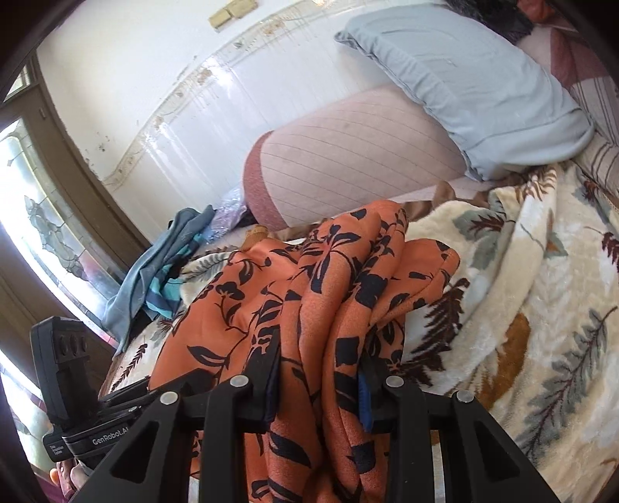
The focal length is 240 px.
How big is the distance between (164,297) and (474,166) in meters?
0.769

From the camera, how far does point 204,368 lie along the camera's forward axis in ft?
0.547

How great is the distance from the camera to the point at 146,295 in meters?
0.540

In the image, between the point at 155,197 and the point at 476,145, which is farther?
the point at 155,197

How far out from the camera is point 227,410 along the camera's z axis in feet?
0.202

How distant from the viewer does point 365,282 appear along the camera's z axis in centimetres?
10.3

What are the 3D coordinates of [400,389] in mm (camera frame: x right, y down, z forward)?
(30, 40, 72)

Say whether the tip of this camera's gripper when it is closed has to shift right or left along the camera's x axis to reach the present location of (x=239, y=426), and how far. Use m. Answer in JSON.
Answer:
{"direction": "left", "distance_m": 0.025}

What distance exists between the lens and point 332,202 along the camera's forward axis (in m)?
0.529

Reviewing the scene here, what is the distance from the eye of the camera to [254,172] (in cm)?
56.0

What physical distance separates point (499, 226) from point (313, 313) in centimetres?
28.9

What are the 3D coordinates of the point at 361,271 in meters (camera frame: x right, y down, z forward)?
(0.022, -0.001, 0.108)

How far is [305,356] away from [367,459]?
0.175 ft

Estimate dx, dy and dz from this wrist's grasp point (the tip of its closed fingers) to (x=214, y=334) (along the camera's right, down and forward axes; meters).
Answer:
(-0.085, 0.016, 0.054)

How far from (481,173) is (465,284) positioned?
0.227 meters

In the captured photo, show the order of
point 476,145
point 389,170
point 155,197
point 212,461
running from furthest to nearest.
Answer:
1. point 155,197
2. point 389,170
3. point 476,145
4. point 212,461

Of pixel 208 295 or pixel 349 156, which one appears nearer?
pixel 208 295

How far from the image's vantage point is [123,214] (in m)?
0.952

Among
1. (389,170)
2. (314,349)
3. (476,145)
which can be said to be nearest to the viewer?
(314,349)

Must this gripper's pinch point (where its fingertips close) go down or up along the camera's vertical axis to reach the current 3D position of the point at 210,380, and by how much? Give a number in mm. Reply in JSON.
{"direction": "down", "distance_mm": 47}

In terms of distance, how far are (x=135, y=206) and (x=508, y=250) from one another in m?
1.520

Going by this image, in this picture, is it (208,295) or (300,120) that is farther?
(300,120)

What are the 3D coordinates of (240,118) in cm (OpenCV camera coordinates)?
(-26.2, -54.6, 68.5)

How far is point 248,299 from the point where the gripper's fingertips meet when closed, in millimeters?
107

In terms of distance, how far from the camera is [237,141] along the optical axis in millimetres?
750

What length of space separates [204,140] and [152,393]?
3.031 feet

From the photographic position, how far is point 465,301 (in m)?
0.225
